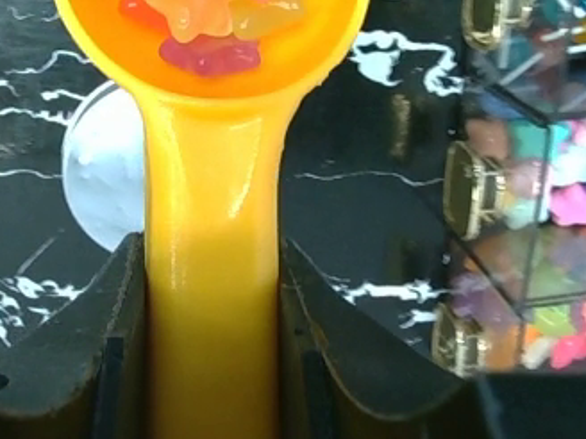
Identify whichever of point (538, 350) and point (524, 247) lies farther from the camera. point (538, 350)
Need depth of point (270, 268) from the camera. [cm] 11.9
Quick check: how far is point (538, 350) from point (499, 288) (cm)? 8.6
